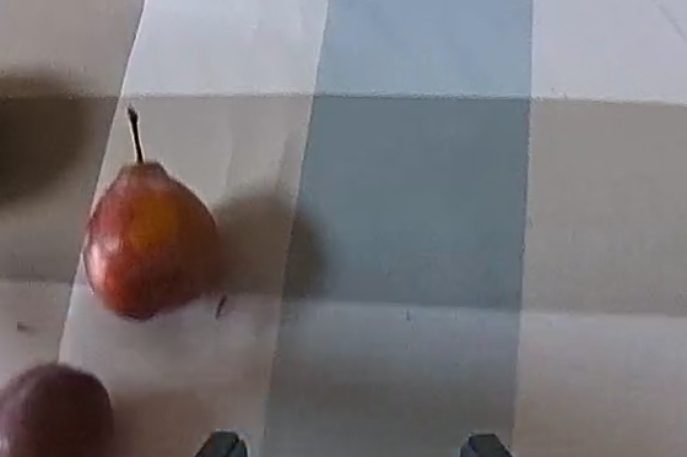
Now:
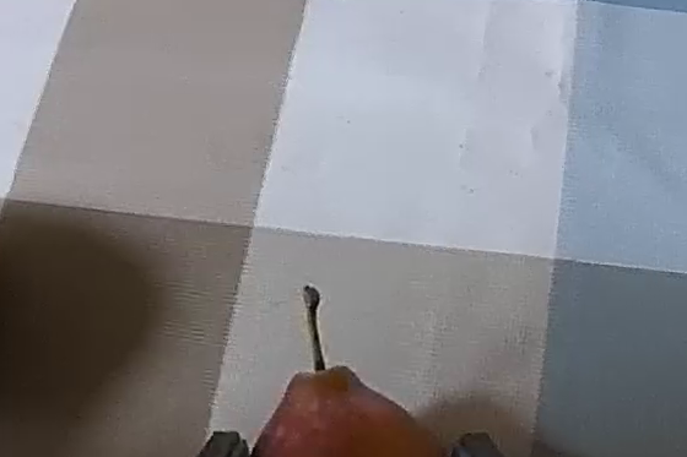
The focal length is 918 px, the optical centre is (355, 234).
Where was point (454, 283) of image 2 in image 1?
[246, 116]
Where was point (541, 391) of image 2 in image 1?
[301, 183]
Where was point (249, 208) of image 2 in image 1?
[117, 86]
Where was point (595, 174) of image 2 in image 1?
[343, 39]
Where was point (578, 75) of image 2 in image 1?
out of view
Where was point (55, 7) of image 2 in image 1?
out of view
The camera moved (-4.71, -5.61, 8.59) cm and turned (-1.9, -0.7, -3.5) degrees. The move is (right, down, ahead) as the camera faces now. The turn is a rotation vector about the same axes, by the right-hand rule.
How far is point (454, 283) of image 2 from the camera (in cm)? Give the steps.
Match in image 1: (246, 116)
Lens distortion: small
Corrected for the turn = (246, 116) rotated by (1.9, 0.7, 3.5) degrees = (265, 79)
Disparity in y = 79 - 283 = -204 px
Pixels from centre = 79 - 234 = -155 px
Depth = (focal length × move down - pixels from centre × move ahead) / disparity = (918 × (-5.61) - (-155) × 8.59) / (-204) = (-5149.98 - (-1331.45)) / (-204) = -3818.53 / (-204) = 18.7 cm
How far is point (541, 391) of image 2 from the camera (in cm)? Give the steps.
Match in image 1: (301, 183)
Lens distortion: small
Corrected for the turn = (301, 183) rotated by (1.9, 0.7, 3.5) degrees = (316, 150)
Disparity in y = 150 - 391 = -241 px
Pixels from centre = 150 - 234 = -84 px
Depth = (focal length × move down - pixels from centre × move ahead) / disparity = (918 × (-5.61) - (-84) × 8.59) / (-241) = (-5149.98 - (-721.56)) / (-241) = -4428.42 / (-241) = 18.4 cm
